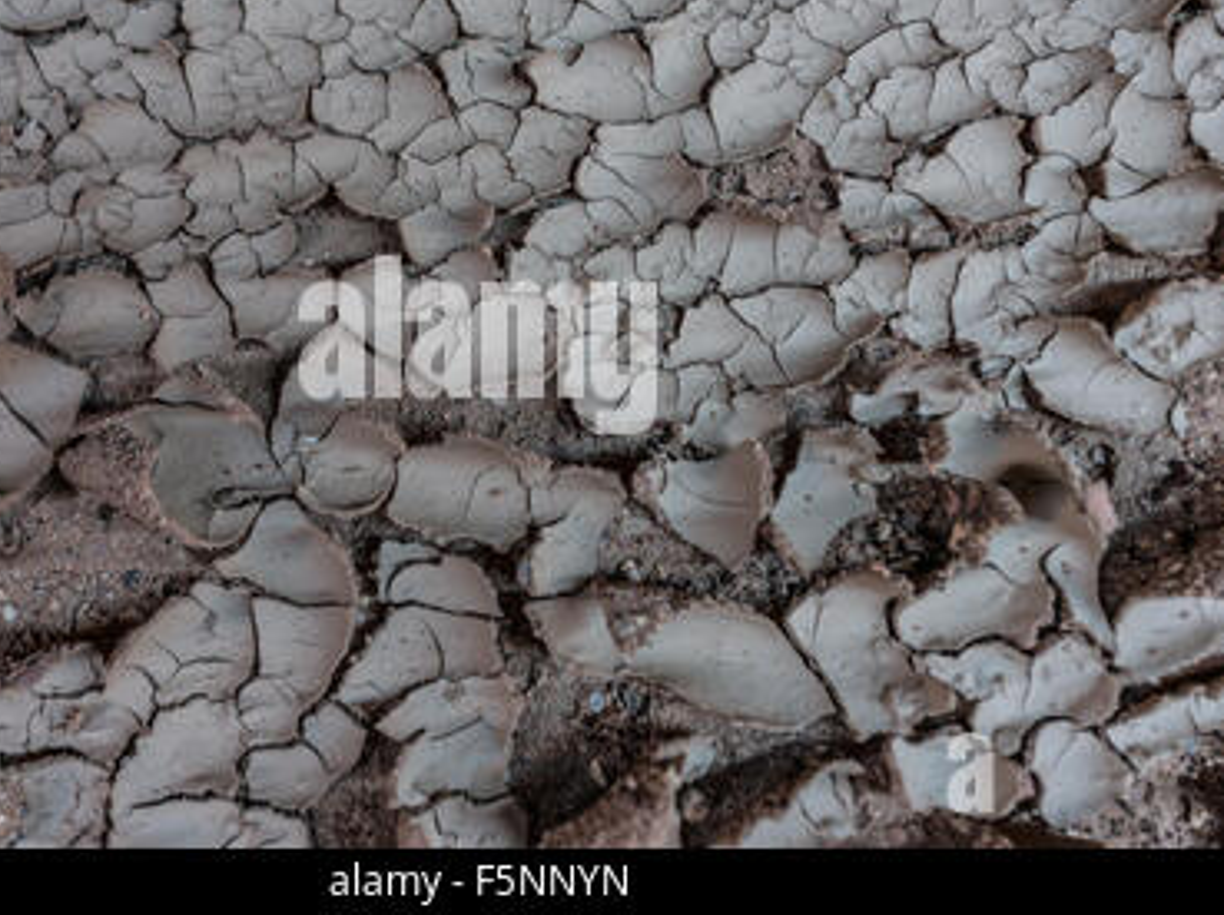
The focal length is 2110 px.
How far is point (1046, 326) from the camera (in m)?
0.794
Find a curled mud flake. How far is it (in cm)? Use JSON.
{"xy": [731, 668], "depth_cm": 76.2}
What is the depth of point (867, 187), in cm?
81.2
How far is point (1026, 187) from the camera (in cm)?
80.9
